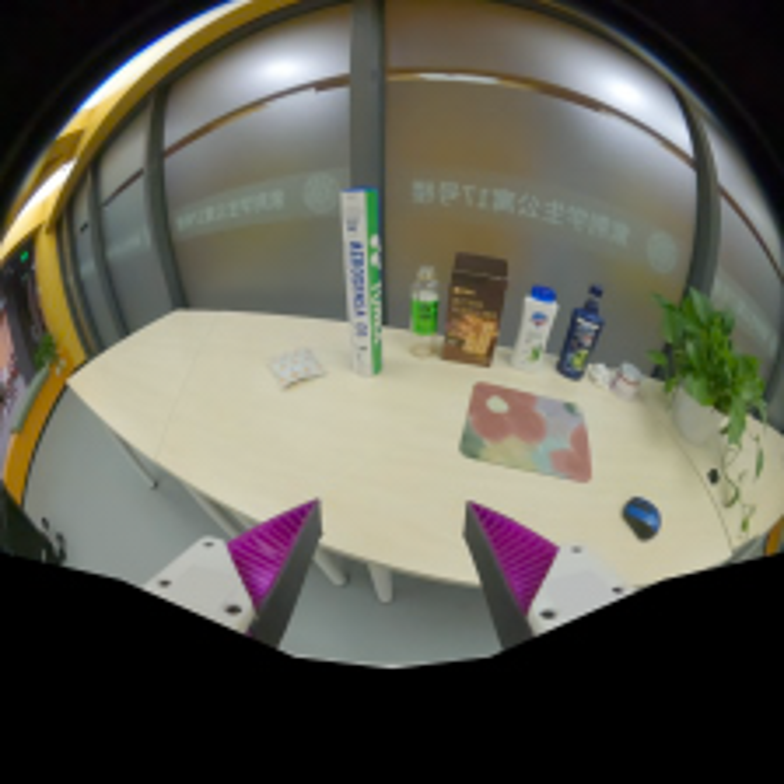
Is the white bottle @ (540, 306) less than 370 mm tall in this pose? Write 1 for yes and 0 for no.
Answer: 1
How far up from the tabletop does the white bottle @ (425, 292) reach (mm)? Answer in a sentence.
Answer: I'd say 209 mm.
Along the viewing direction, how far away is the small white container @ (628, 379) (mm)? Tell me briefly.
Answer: Estimated at 569 mm.
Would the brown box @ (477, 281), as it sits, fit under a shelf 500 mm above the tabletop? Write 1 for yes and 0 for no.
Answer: 1
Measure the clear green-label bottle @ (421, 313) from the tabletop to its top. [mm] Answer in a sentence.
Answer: It's 153 mm tall.
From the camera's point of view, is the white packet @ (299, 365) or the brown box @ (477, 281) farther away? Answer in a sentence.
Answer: The white packet is the more distant one.
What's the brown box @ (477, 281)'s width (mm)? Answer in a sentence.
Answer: I'd put it at 112 mm.
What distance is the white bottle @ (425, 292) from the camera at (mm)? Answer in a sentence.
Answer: The camera is 623 mm from the white bottle @ (425, 292).
